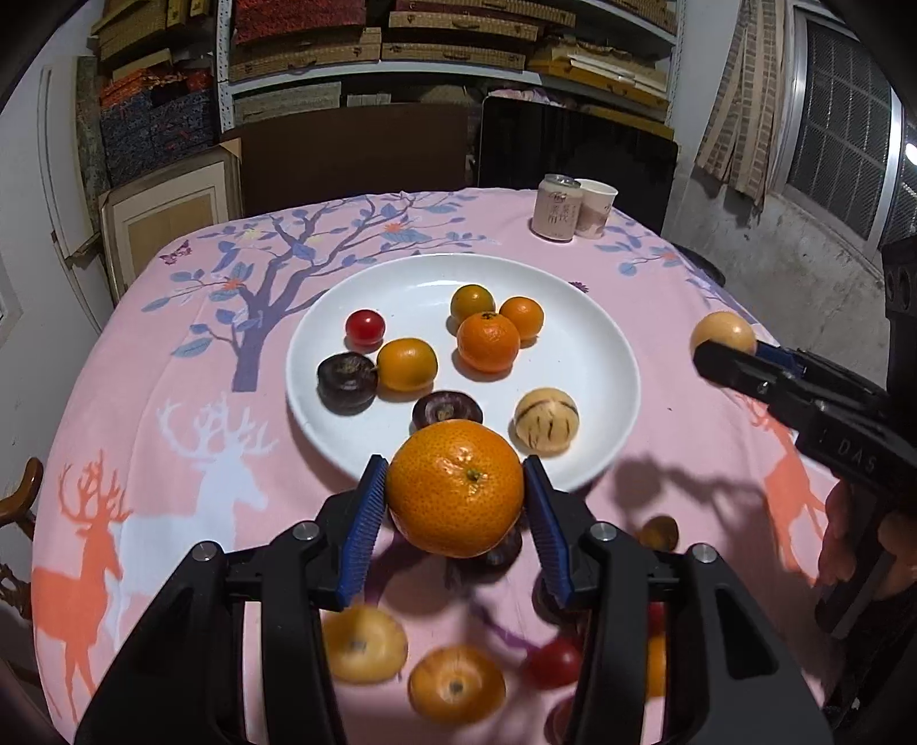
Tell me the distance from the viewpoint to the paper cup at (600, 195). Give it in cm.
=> 43.4 cm
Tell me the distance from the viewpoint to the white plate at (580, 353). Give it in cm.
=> 28.3 cm
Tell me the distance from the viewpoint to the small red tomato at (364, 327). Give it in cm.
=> 25.8 cm
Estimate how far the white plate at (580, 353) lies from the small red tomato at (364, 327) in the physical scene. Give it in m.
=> 0.176 m
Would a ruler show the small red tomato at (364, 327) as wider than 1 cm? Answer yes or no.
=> Yes
